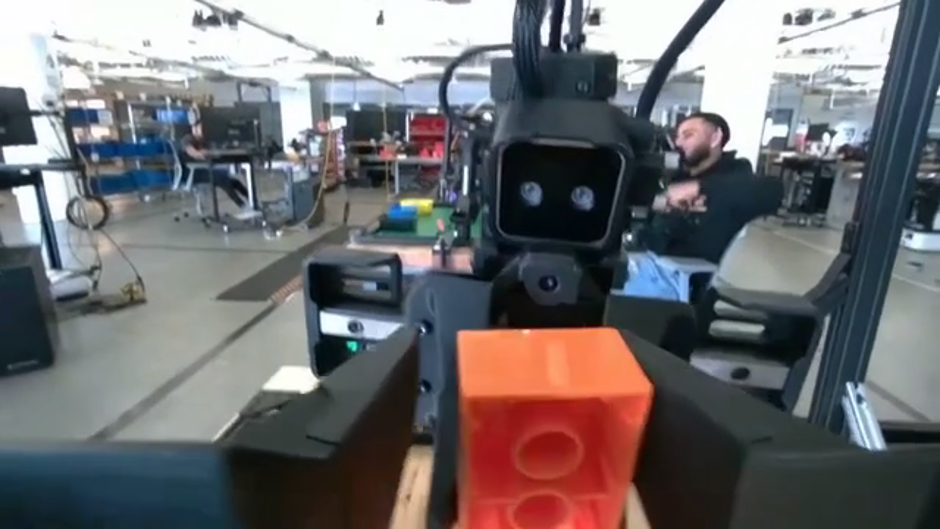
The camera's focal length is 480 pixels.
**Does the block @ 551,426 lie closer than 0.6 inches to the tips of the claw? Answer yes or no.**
no

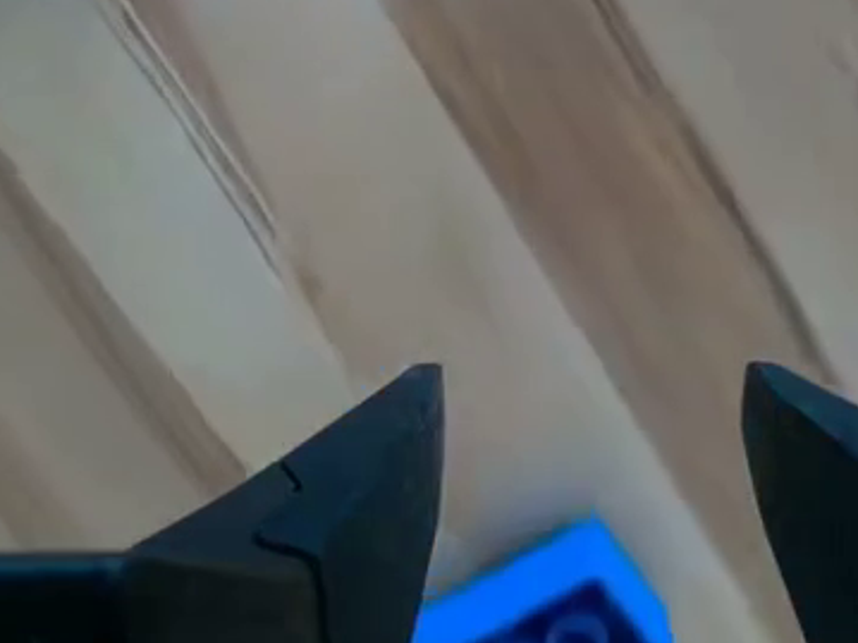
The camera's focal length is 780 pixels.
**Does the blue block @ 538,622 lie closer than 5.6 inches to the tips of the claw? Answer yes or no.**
yes

